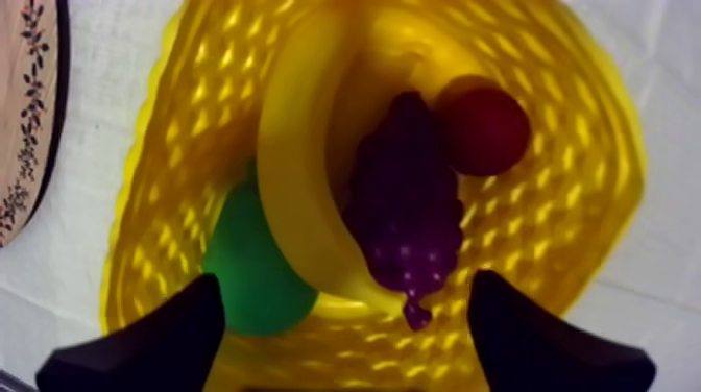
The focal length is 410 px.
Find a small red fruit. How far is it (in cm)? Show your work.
Position in the image: (482, 126)
Edge pixels: (472, 87), (501, 172)
Size in the image = √((501 - 472)² + (172 - 87)²) = 90 px
Physical size ≈ 4.4 cm
Distance from the camera = focal length × physical size / size in the image = 410 × 4.4 / 90 = 20.0 cm
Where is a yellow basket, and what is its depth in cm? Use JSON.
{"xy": [569, 224], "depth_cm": 17.0}
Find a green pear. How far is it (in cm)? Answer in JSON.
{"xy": [251, 266], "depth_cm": 19.0}
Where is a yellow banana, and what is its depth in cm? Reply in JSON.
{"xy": [296, 188], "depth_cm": 16.6}
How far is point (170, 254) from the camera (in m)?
0.16
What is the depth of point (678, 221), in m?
0.26
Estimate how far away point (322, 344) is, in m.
0.23
